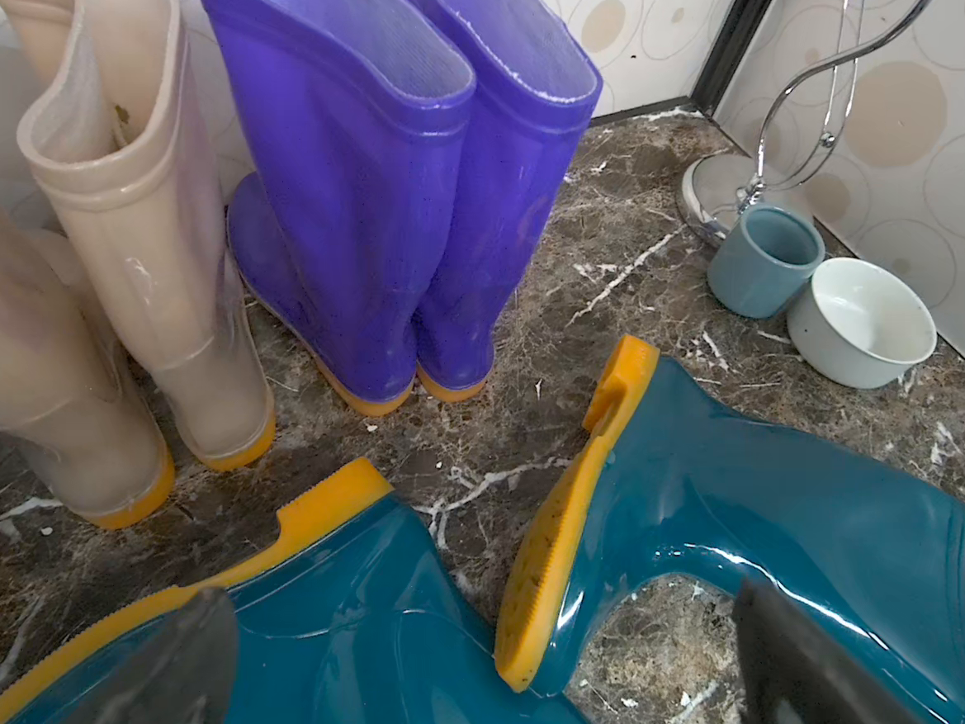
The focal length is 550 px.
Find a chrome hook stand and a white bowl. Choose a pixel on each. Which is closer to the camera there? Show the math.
Chrome hook stand: pixel (722, 182), depth ≈ 61.5 cm
White bowl: pixel (887, 323), depth ≈ 51.9 cm
Comparison: 51.9 < 61.5
Closer: white bowl
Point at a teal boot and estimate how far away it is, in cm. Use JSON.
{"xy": [700, 492], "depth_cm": 36.2}
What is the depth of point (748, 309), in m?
0.518
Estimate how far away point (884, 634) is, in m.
0.329
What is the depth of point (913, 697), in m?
0.315
